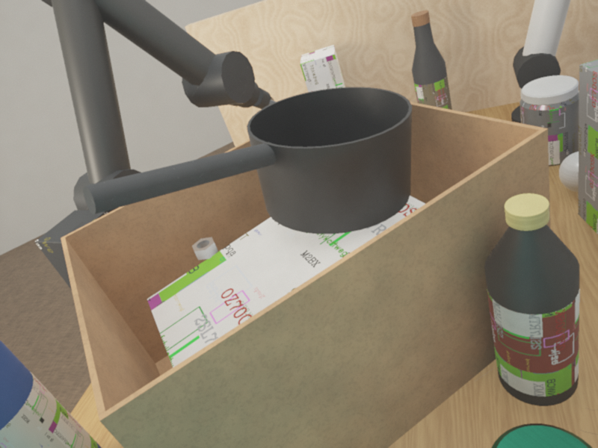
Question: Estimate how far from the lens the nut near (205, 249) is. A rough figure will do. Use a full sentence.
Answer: The photo places the nut near (205, 249) at a depth of 56cm.

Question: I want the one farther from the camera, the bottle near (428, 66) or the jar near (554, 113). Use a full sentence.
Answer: Depth comparison of the bottle near (428, 66) and the jar near (554, 113): the farther is the bottle.

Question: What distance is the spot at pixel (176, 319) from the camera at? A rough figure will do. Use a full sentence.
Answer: Judging by eye, the spot at pixel (176, 319) is 50cm from the camera.

